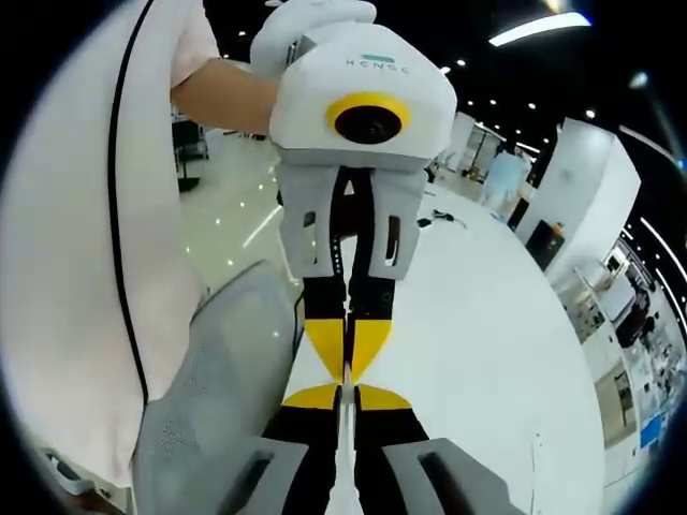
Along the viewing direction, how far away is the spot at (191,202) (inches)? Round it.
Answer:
85
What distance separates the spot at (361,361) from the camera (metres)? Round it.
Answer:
0.12
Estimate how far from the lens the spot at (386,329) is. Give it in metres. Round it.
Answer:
0.12
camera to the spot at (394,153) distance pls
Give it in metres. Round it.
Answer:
0.08
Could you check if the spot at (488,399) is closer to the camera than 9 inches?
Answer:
No
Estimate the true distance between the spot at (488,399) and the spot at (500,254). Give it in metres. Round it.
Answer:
0.80
